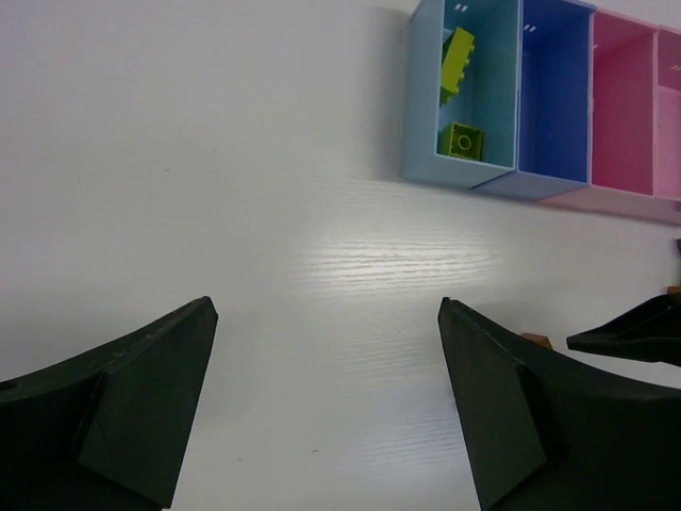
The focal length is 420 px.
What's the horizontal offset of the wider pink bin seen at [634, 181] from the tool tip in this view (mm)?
286 mm to the right
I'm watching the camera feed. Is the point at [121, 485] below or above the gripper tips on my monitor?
Below
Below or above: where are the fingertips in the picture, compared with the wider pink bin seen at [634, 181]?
Below
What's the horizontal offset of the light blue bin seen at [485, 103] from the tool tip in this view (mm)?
141 mm to the right
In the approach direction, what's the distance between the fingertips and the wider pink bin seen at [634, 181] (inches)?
Approximately 8.8 in
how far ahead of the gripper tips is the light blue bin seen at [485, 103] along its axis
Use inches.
Approximately 10.9 in
